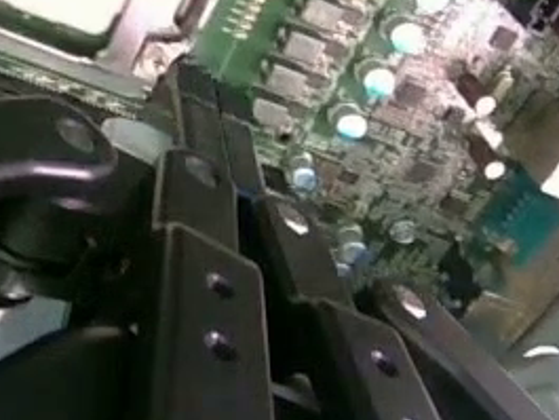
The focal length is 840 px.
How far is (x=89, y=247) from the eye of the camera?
109 mm

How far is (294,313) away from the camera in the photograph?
4.11 inches

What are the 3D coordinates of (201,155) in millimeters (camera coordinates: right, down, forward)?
(-12, -8, 123)

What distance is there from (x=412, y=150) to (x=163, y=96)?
0.395ft

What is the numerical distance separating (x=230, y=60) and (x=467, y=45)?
0.064 metres

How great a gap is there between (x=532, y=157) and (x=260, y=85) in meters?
0.076

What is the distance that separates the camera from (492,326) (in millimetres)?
262

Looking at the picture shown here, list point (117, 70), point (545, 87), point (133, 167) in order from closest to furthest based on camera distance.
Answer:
point (133, 167), point (117, 70), point (545, 87)

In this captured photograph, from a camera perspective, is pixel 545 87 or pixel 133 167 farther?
pixel 545 87

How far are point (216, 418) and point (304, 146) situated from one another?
0.585ft

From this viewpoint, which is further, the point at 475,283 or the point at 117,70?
the point at 475,283

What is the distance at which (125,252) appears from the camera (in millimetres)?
106

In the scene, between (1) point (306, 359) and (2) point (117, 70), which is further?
(2) point (117, 70)

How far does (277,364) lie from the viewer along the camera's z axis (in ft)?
0.342

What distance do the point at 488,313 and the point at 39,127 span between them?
7.23 inches

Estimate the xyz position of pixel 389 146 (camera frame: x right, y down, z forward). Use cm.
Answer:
(3.1, -1.9, 25.2)

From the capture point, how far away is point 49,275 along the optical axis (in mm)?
107

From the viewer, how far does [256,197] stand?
0.414ft

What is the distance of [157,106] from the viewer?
147mm

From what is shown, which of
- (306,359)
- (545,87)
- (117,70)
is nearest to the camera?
(306,359)

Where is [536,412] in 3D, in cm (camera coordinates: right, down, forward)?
(3.1, 2.5, 11.1)

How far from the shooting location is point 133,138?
0.129 metres

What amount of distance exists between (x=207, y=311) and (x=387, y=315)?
3.5 cm
